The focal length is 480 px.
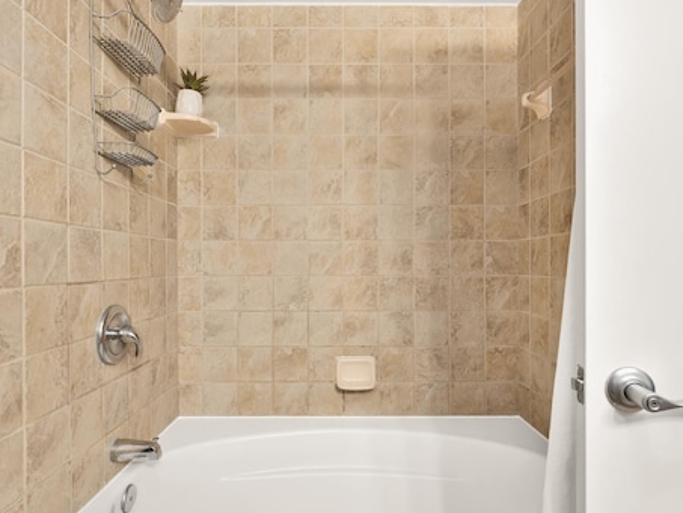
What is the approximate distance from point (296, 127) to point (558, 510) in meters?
1.57

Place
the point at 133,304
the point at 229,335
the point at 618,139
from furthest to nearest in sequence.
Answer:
1. the point at 229,335
2. the point at 133,304
3. the point at 618,139

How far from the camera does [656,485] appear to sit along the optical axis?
72 centimetres

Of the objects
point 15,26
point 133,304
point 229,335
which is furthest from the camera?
point 229,335

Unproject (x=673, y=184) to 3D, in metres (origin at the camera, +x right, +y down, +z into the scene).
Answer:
(0.50, -0.11, 0.73)

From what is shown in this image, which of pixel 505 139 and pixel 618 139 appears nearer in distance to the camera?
pixel 618 139

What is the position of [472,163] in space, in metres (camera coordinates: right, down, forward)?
(0.53, -0.37, 1.94)

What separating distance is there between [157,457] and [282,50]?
1547mm

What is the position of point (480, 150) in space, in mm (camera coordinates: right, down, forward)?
(556, -426, 1940)

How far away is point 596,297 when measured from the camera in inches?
28.8

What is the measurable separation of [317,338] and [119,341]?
78 centimetres

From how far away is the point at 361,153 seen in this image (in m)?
1.93

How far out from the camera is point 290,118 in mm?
1931

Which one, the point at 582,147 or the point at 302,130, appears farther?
the point at 302,130

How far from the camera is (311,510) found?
5.49 feet

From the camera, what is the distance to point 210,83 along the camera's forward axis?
1.94 meters

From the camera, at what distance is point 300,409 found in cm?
191

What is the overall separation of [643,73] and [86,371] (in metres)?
1.30

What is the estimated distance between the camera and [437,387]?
1916mm

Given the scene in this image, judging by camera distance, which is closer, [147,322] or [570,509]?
[570,509]

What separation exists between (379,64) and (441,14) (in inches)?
12.7

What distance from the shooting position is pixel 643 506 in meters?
0.72

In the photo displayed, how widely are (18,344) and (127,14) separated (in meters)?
1.02
